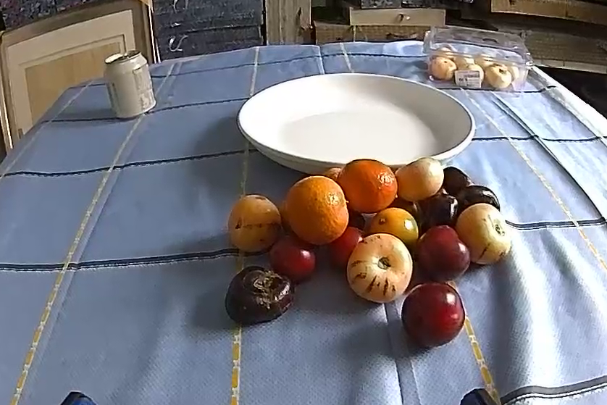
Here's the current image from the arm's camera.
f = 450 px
[request] Which direction, left or right from the camera's perspective, does the red plum located at [432, 312] travel if someone pushes it directly away from the drink can located at [129, 83]?
[reply] Right.
[request] With only the camera's flash as light, would the drink can located at [129, 83] receive more flash light than the red plum located at [432, 312]?
[reply] No.
[request] Splitting the image down the middle, would the right piece hold more or less of the red plum located at [432, 312] than the left piece?
[reply] More.
[request] When the dark fruit located at [258, 293] is spotted before the drink can located at [129, 83] during a straight side-to-side glance across the photo, toward which side, left or right, is the glance moving?
[reply] Left.
